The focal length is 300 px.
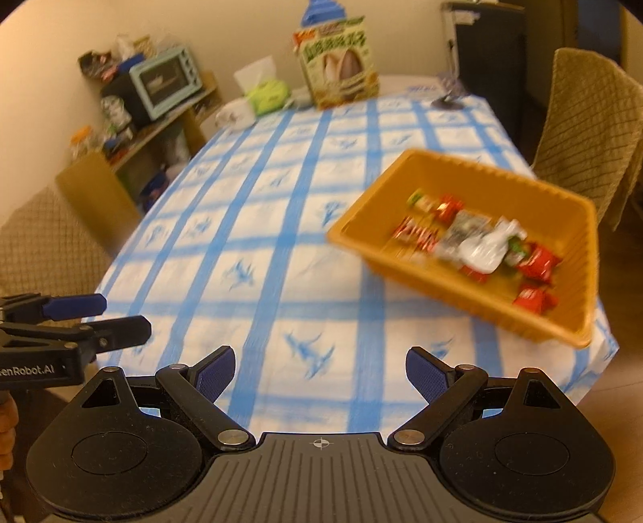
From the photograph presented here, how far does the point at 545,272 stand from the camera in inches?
10.14

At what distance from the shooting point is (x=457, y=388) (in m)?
0.075

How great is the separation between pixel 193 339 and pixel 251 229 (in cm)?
19.3

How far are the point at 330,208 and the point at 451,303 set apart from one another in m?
0.232

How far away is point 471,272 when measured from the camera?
29.9 centimetres

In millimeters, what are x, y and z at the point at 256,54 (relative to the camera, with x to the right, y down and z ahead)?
(-324, -1155, 1215)

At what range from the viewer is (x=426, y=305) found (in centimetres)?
30.4

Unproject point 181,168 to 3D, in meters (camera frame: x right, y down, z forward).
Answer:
(-0.663, -0.525, 1.270)

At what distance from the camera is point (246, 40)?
1.147 meters

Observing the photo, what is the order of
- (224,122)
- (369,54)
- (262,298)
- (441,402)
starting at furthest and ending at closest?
1. (224,122)
2. (369,54)
3. (262,298)
4. (441,402)

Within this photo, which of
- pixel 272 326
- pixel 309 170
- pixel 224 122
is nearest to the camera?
pixel 272 326

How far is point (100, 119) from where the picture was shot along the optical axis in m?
1.034

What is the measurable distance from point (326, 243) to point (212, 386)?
309 millimetres

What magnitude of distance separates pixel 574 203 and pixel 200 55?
5.761 ft

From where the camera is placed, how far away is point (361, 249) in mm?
284

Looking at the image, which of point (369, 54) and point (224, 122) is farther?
point (224, 122)

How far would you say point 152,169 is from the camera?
4.686 feet

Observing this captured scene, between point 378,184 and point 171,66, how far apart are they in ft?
4.910

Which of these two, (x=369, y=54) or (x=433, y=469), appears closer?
(x=433, y=469)

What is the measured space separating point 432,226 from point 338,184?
0.182 m

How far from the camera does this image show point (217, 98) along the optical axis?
1.411 meters

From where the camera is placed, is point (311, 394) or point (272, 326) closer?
point (311, 394)

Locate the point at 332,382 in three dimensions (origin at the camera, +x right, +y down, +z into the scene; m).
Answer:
(0.012, 0.099, 0.275)
